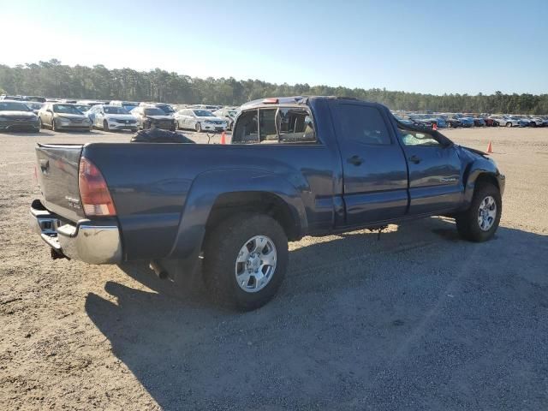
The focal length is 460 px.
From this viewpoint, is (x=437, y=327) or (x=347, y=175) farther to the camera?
(x=347, y=175)

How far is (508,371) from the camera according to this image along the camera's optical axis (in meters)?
3.21

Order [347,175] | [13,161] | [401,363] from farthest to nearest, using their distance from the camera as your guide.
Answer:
1. [13,161]
2. [347,175]
3. [401,363]

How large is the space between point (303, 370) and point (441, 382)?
0.92m

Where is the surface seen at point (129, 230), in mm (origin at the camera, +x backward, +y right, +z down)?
(-3305, -1042, 182)

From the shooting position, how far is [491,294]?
4559 millimetres

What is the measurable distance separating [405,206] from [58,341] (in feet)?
12.3

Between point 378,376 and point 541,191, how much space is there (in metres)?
9.86

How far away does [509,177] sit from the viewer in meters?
13.3

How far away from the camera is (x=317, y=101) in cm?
474

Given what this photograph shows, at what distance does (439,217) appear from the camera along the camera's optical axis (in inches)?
315

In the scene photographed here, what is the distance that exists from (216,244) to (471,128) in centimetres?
6090

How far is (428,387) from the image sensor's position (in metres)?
2.98

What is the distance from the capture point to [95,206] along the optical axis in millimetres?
3215

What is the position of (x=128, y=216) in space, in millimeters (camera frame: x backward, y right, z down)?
(-3295, -1045, 77)

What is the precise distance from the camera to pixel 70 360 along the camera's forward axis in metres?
3.14

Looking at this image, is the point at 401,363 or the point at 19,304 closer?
the point at 401,363

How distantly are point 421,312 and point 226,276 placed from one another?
70.6 inches

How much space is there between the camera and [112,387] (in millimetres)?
2865

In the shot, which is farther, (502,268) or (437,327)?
(502,268)

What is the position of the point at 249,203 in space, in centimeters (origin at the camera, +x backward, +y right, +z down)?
(-416, -22, -2)

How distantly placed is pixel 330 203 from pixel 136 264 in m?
1.92

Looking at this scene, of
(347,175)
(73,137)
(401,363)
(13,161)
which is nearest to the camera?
(401,363)
